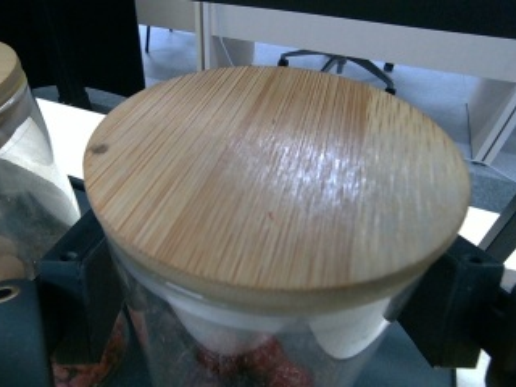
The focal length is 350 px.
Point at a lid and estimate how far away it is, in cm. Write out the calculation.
Location: (278, 181)
Edges: (87, 189), (468, 189)
Apparent span = 468 - 87 = 381 px
Physical span ≈ 6.1 cm
Depth = focal length × physical span / apparent span = 350 × 6.1 / 381 = 5.6 cm
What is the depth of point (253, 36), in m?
1.483
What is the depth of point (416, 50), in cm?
123.9
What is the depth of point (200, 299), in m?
0.049
